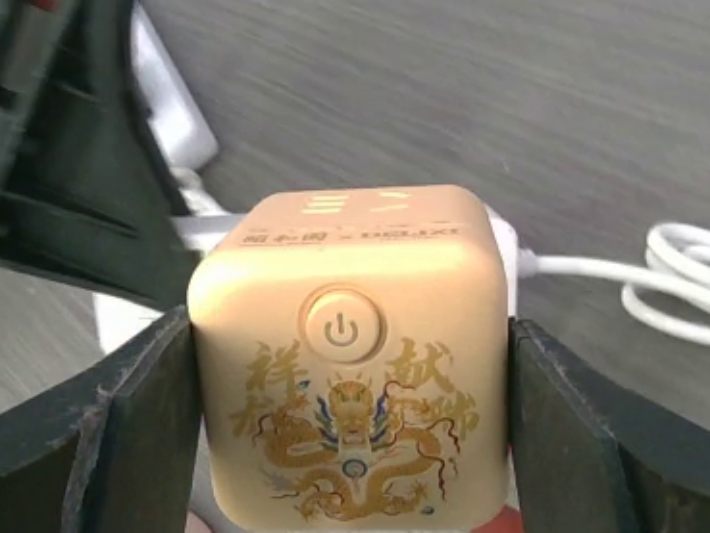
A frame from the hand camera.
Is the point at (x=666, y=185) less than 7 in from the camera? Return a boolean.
false
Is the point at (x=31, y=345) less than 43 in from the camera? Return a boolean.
true
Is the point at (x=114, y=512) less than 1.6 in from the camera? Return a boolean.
false
